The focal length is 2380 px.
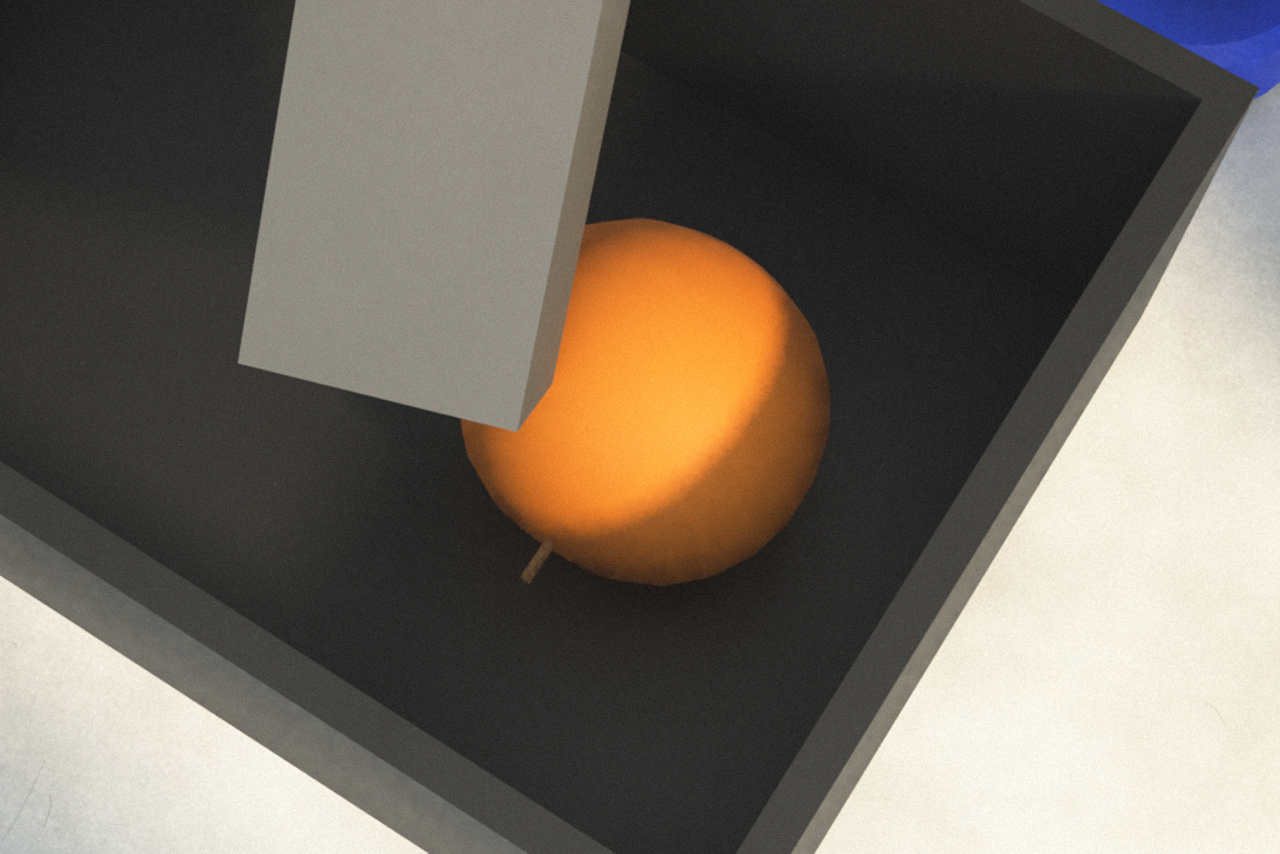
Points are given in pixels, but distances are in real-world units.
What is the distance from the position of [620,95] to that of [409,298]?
0.160 metres

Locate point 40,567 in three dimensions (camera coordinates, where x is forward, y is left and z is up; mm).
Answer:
(482, 121, -28)

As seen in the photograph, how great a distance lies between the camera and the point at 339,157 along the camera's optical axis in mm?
444

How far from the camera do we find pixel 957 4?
48.4 cm

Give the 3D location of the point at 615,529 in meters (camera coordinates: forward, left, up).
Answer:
(0.495, 0.005, -0.021)

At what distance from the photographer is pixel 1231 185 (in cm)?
58.7

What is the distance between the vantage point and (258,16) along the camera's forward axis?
0.602 m

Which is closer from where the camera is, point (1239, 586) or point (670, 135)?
point (1239, 586)

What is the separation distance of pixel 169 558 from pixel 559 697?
0.097 metres

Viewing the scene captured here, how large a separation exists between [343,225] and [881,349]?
0.169 metres

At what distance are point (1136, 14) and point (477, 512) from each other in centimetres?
19.5

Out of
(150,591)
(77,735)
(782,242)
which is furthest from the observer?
(782,242)

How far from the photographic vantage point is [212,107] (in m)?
0.594

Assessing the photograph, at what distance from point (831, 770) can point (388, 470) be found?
6.97 inches

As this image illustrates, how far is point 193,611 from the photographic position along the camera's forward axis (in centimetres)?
43.1

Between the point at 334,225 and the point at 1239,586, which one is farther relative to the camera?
the point at 1239,586

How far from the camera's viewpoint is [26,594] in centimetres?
55.6

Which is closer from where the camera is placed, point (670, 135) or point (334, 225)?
point (334, 225)

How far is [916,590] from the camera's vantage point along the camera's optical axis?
431 mm

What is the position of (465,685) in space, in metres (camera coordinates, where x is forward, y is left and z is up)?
(0.545, 0.040, -0.059)

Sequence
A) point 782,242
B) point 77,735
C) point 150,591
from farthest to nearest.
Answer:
1. point 782,242
2. point 77,735
3. point 150,591

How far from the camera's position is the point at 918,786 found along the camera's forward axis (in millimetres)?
540

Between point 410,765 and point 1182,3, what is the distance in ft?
0.897
